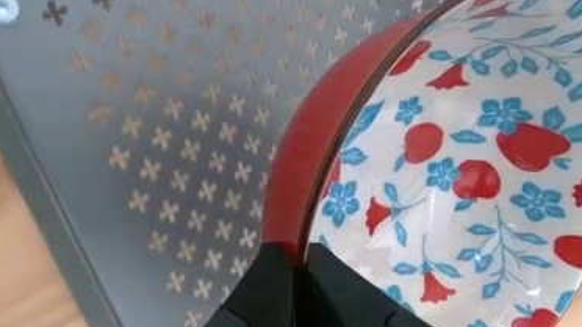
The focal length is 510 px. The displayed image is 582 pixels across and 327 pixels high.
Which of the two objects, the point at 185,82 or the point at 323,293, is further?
the point at 185,82

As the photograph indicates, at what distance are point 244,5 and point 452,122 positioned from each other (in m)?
0.083

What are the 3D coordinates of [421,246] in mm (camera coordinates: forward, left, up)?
(172, -43, -28)

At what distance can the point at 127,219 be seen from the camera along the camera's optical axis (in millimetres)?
161

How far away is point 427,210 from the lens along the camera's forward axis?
6.82 inches

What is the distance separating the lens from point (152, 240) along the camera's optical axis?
0.166 meters

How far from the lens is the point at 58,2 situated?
0.482ft

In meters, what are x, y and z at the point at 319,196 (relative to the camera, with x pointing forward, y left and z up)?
(0.098, -0.005, -0.006)

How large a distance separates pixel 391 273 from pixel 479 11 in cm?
8.2

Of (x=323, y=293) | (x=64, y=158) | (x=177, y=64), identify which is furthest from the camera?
(x=177, y=64)

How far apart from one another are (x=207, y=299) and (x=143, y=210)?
0.041 m

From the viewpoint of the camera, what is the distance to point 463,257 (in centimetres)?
17.4

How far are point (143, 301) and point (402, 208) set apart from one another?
0.091 meters

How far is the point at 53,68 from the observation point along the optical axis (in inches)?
5.78

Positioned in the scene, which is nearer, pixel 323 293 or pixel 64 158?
pixel 323 293

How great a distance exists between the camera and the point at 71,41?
0.490 ft

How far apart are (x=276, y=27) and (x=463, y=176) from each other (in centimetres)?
8.6

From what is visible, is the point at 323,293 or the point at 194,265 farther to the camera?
the point at 194,265

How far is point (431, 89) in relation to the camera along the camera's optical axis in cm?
16.0

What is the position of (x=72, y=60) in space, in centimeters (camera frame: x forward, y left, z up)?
(15.0, 6.6, 3.1)

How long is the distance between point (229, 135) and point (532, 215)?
4.17 inches

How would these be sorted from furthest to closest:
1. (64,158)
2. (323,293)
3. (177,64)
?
1. (177,64)
2. (64,158)
3. (323,293)

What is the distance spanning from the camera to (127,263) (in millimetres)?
161
